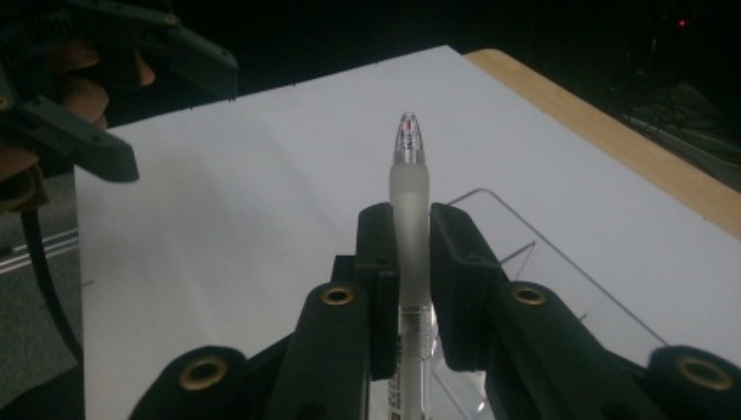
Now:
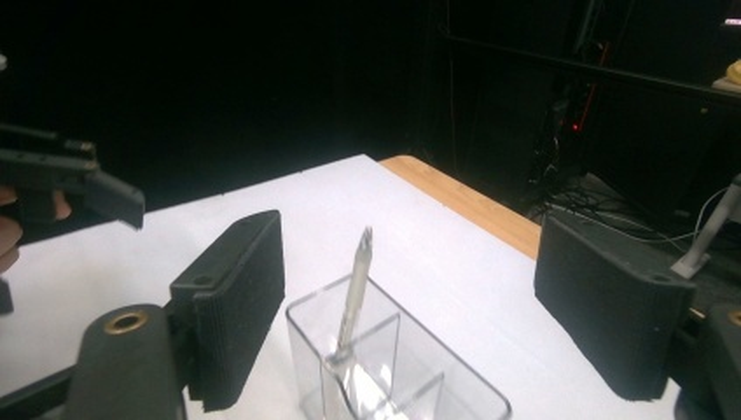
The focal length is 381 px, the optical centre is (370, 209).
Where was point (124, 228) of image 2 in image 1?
[200, 118]
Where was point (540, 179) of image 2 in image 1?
[624, 87]
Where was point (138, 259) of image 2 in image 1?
[216, 153]
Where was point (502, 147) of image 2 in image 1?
[588, 46]
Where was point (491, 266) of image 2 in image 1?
[602, 188]
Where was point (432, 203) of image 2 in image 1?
[530, 109]
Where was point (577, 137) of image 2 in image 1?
[681, 36]
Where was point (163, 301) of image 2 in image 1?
[247, 199]
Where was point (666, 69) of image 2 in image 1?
out of view
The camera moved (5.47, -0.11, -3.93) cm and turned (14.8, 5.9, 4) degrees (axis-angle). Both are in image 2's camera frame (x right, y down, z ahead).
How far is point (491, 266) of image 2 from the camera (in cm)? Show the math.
In image 1: (602, 188)
Lens distortion: small
Without the rotation = (602, 188) rotated by (-14.8, -5.9, -4) degrees = (555, 272)
Parallax in x = 555 - 491 = 64 px
Pixels from centre = 555 - 370 = 185 px
Depth = (focal length × move right - pixels from centre × move ahead) / parallax = (381 × 5.47 - 185 × (-3.93)) / 64 = (2084.07 - (-727.05)) / 64 = 2811.12 / 64 = 43.9 cm
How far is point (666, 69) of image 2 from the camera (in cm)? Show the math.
In image 1: out of view, so can't triangulate
Estimated depth ≈ 157.0 cm
